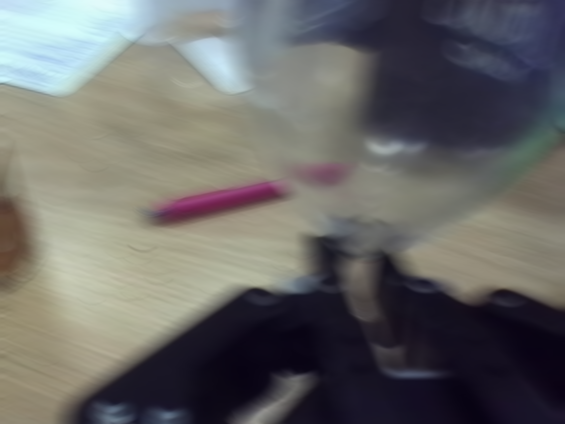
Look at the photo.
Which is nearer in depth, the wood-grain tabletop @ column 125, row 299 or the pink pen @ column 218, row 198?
The wood-grain tabletop is in front.

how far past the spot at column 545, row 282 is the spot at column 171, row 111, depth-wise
Depth difference is 9.0cm.

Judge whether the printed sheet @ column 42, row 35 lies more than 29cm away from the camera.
yes

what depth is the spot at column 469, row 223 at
About 32.8cm from the camera.

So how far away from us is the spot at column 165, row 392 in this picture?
Depth: 8.8cm.

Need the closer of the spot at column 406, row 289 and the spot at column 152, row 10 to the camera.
The spot at column 406, row 289 is closer.

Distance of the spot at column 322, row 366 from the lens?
Close to 9.5cm.

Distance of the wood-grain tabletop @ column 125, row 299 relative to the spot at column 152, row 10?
About 30.0cm.

